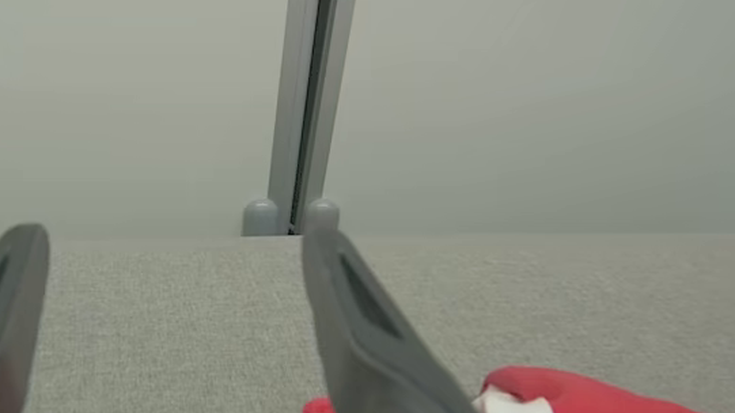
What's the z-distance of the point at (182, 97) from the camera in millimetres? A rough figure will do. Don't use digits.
six hundred sixty millimetres
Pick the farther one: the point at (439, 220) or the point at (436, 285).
the point at (439, 220)
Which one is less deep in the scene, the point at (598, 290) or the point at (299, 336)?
the point at (299, 336)
